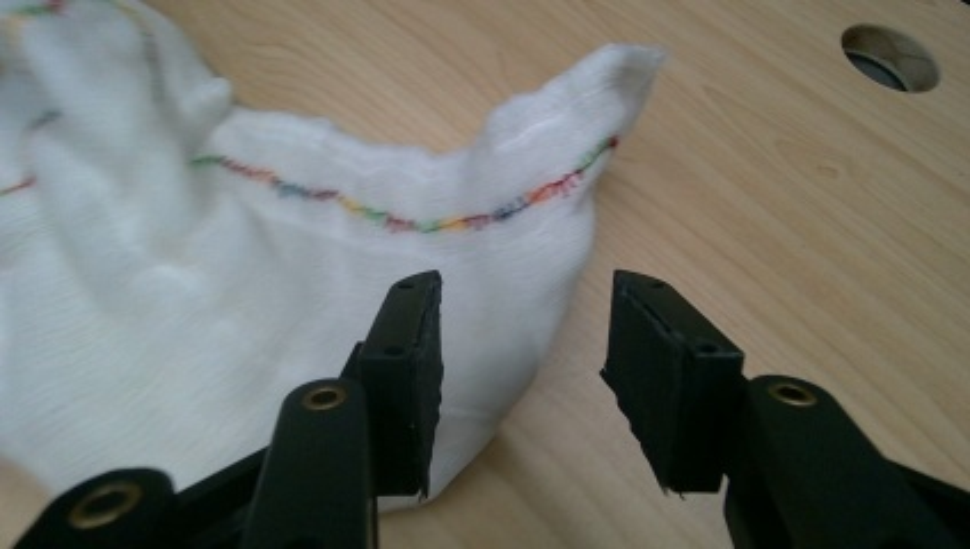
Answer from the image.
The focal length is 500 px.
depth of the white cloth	4.9 inches
